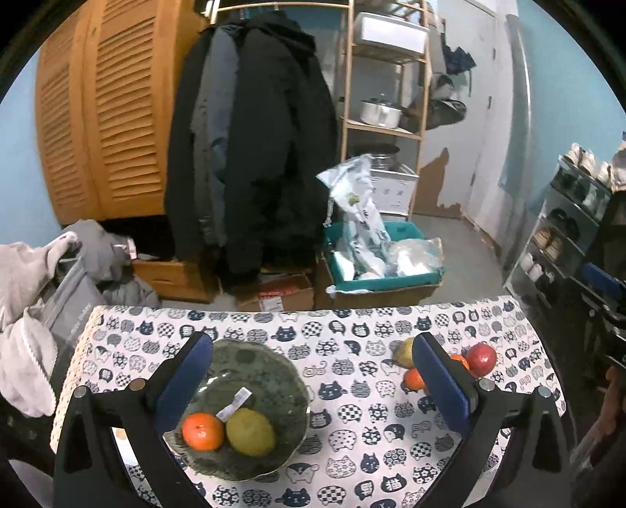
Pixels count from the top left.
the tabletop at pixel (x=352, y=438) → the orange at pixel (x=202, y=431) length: 21.9 centimeters
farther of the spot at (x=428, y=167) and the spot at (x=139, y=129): The spot at (x=428, y=167)
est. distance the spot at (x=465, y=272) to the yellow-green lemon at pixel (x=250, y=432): 141.6 centimeters
